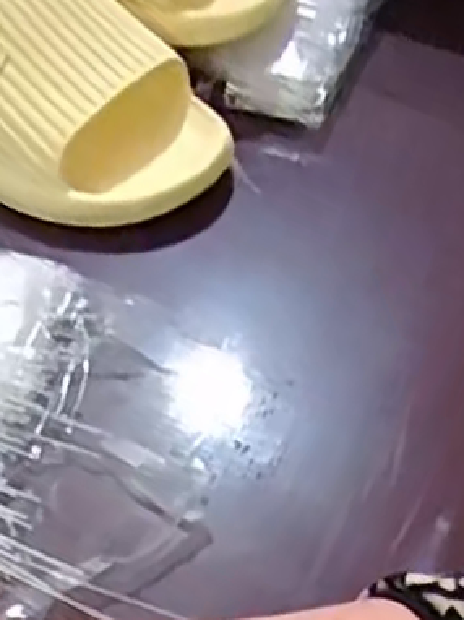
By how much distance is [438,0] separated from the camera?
2.047ft

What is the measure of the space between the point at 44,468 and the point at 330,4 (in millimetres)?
303

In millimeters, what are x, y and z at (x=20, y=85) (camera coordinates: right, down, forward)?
(-95, -99, 487)

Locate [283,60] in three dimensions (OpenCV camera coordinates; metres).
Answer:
(0.026, -0.123, 0.545)

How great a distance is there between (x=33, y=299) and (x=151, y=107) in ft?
0.514

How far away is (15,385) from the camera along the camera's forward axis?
413 millimetres

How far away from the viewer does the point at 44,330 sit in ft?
1.406

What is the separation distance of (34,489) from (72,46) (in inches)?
8.40

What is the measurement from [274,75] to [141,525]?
254 mm

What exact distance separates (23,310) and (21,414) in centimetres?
4.6

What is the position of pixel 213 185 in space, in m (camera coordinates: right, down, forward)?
(-0.009, -0.060, 0.528)

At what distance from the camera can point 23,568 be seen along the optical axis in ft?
1.199

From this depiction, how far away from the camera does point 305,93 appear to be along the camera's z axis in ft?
1.768

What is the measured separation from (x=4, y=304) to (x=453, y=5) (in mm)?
339

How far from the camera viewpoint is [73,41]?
49.7 centimetres

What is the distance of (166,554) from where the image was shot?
0.381 meters

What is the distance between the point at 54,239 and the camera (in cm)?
49.2

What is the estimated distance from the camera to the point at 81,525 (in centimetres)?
38.7
